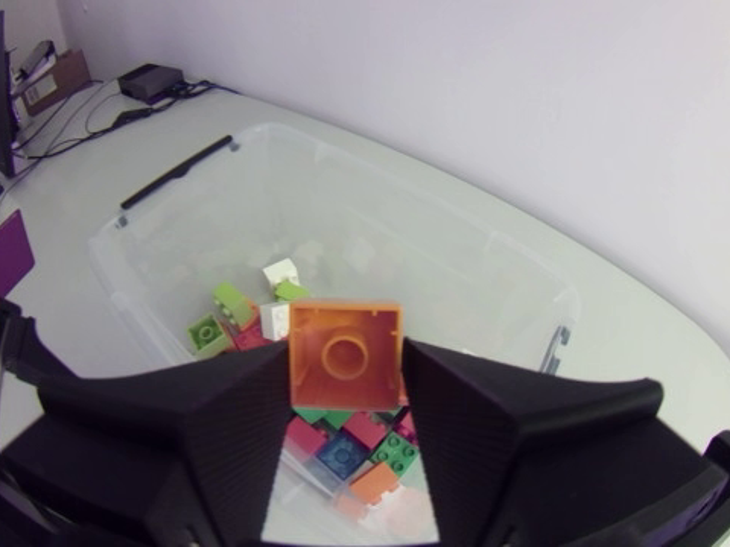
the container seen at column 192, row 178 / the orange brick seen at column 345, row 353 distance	8 inches
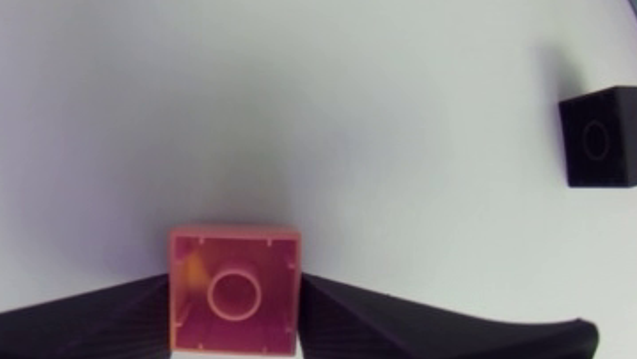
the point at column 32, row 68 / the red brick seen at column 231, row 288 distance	4 inches
